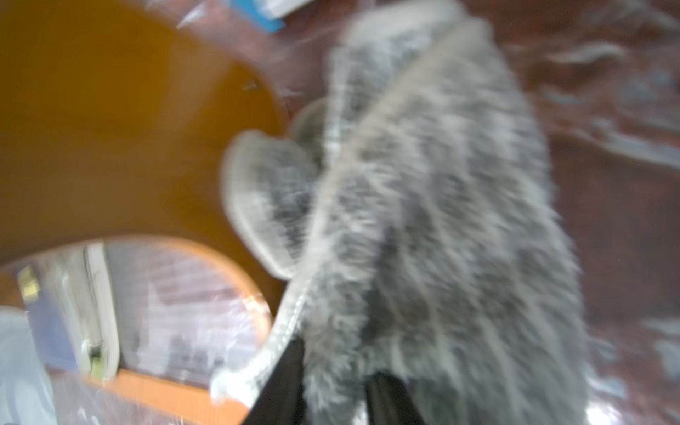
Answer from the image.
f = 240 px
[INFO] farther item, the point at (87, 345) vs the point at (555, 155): The point at (87, 345)
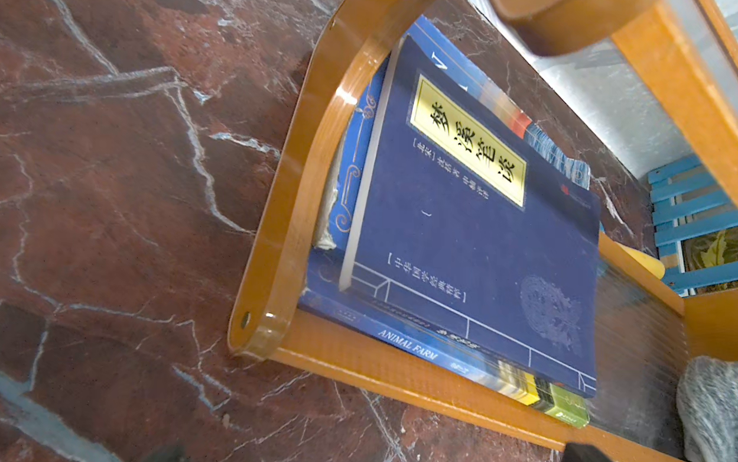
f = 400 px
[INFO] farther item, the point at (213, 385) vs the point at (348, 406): The point at (348, 406)
